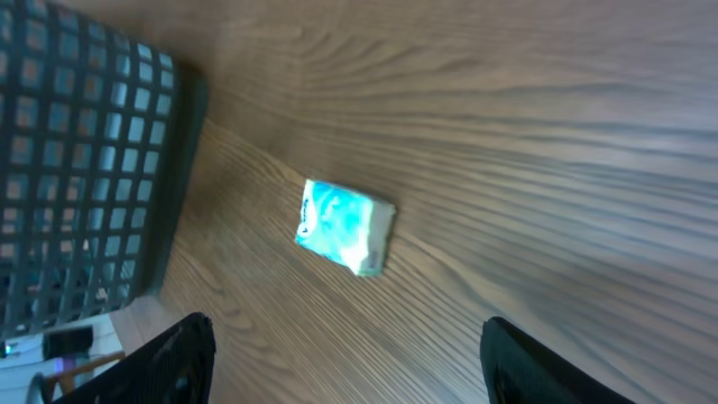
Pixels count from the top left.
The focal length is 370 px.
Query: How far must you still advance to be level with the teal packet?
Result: 142mm.
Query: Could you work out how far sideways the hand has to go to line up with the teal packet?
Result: Left 8mm.
